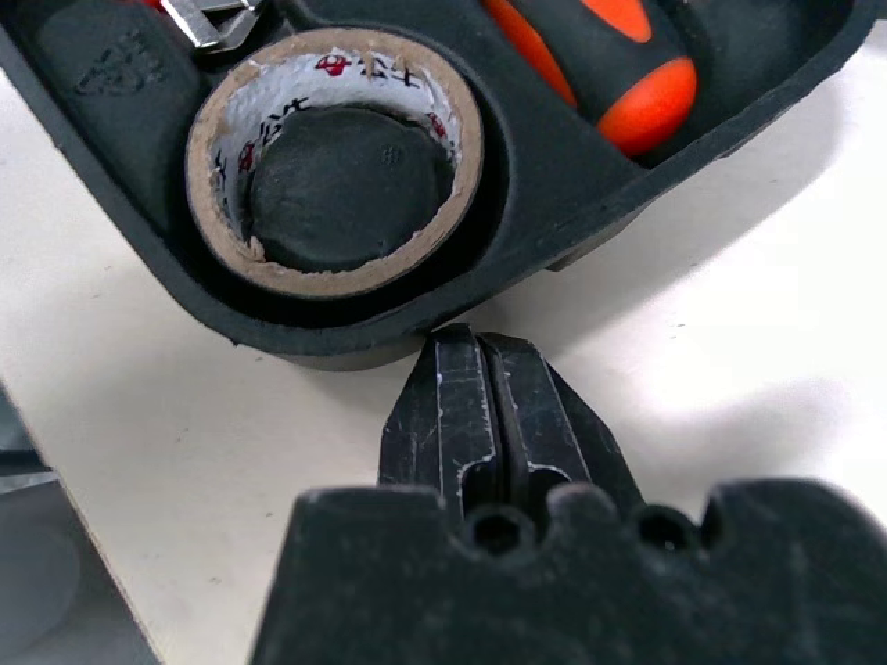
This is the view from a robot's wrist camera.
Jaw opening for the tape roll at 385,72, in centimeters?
Approximately 5.5 cm.
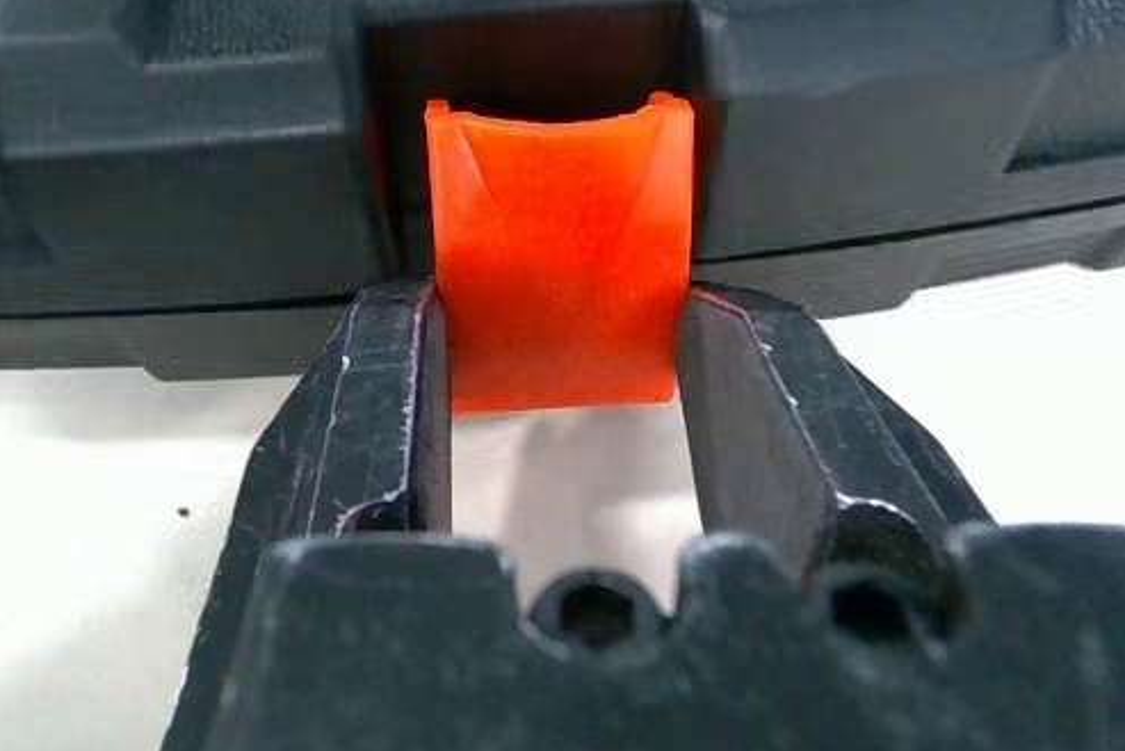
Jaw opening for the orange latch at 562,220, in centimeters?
Approximately 2.7 cm.
